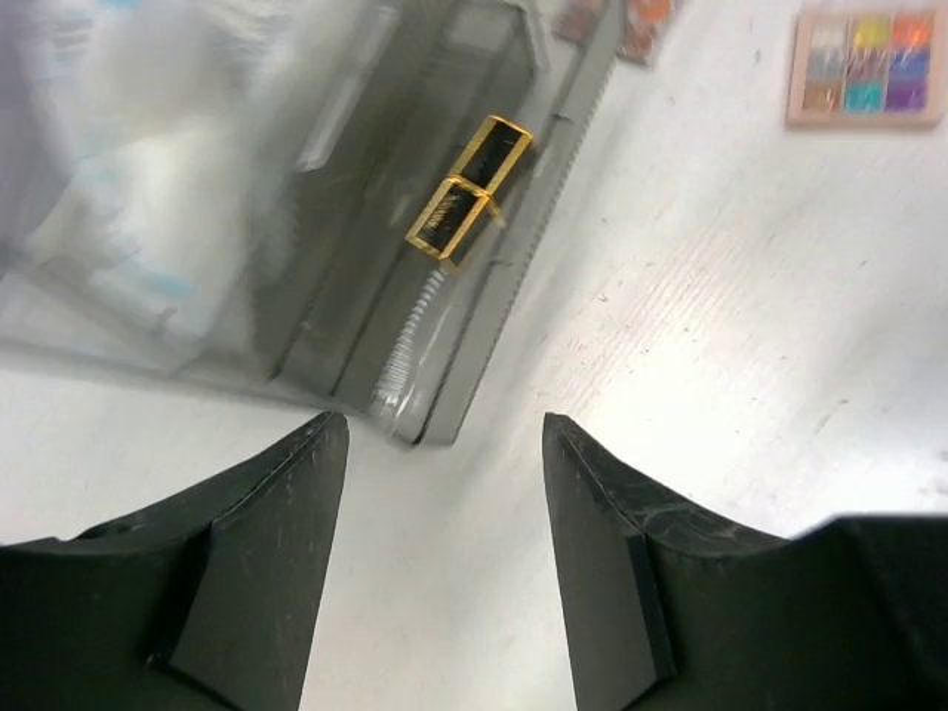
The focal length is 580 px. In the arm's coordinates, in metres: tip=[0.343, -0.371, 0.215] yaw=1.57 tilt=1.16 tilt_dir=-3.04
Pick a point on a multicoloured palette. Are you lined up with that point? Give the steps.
Multicoloured palette: pixel (867, 67)
Spot straight below the gripper: (539, 475)
Gap right in the picture: about 0.194 m
Gap up in the picture: about 0.220 m
Picture right, in the arm's axes = (cos(yaw), sin(yaw)) = (cos(1.57), sin(1.57)) = (0.001, 1.000)
Picture up, in the arm's axes = (-sin(yaw), cos(yaw)) = (-1.000, 0.001)
Move = gap right * picture right + gap up * picture up = 0.194 * (0.001, 1.000) + 0.220 * (-1.000, 0.001) = (-0.220, 0.194) m
Target = tip + move = (0.343, -0.371) + (-0.220, 0.194) = (0.123, -0.177) m
Distance to move = sqrt((-0.220)^2 + 0.194^2) = 0.293 m
Lined up (within 0.02 m)? 0.293 >= 0.02, so no
